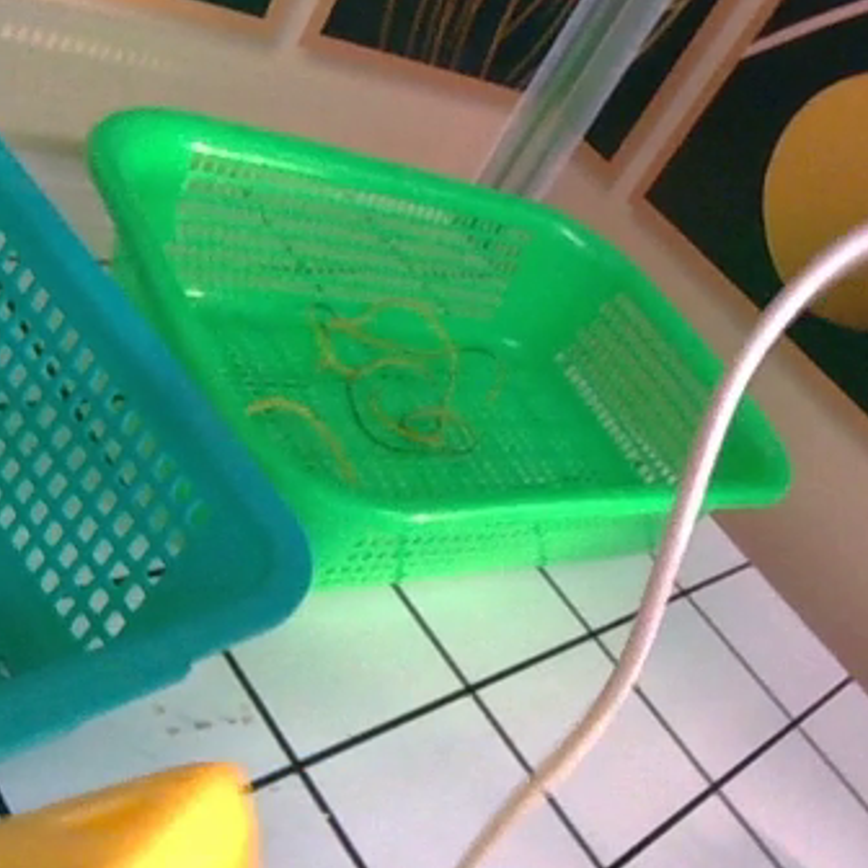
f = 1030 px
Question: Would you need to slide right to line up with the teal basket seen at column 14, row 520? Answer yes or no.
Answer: no

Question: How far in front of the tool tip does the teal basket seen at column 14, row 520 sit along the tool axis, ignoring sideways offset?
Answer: 25.0 cm

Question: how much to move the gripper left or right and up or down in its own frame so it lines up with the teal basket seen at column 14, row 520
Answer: left 20.7 cm, then down 11.6 cm

